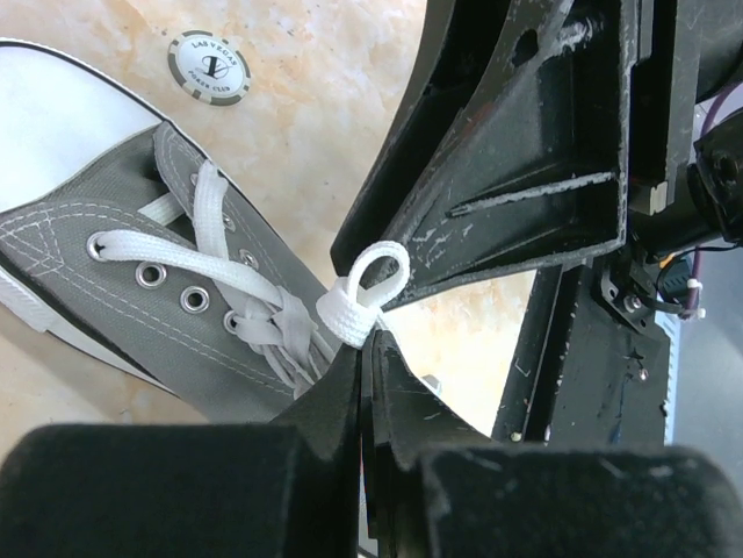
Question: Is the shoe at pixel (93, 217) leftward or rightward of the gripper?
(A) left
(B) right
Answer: (A)

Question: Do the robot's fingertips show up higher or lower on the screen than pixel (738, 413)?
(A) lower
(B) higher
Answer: (B)

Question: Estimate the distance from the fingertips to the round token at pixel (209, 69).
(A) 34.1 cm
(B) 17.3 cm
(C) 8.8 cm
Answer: (B)

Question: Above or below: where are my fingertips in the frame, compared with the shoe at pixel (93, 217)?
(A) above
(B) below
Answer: (B)

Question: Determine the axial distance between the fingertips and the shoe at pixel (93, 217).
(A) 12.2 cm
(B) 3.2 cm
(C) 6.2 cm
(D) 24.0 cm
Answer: (B)

